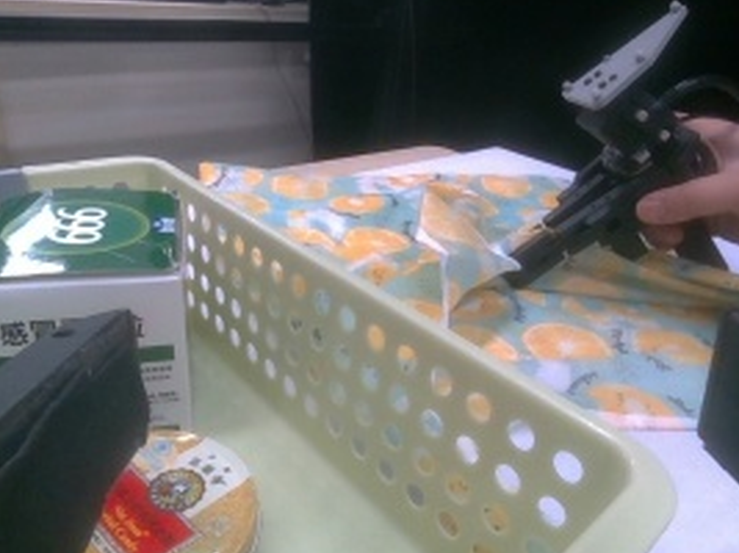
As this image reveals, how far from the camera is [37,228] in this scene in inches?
9.17

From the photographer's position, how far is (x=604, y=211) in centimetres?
35.2

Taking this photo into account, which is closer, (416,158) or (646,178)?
(646,178)

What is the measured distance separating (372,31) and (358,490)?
1.381 metres

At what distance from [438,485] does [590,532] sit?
7.5 cm

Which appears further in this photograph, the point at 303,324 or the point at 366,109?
the point at 366,109

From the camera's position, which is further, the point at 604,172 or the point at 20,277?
the point at 604,172

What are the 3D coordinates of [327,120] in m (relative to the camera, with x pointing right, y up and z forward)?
(-0.102, 0.382, 1.477)

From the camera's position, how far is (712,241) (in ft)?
1.248

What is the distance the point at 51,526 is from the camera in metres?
0.067

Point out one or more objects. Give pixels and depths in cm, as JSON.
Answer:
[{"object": "basket wall", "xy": [441, 418], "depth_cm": 18.6}, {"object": "tin", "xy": [170, 523], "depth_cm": 17.9}]

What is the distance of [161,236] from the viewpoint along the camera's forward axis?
0.239 metres

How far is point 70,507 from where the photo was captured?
7.1 cm

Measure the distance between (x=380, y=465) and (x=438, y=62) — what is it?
1282 mm

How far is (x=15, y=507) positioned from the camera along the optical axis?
6.0 cm

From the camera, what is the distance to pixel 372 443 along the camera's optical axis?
0.215m

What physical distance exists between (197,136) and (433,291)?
1444 mm

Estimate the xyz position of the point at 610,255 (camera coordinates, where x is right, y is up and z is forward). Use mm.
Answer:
(160, 14, 401)
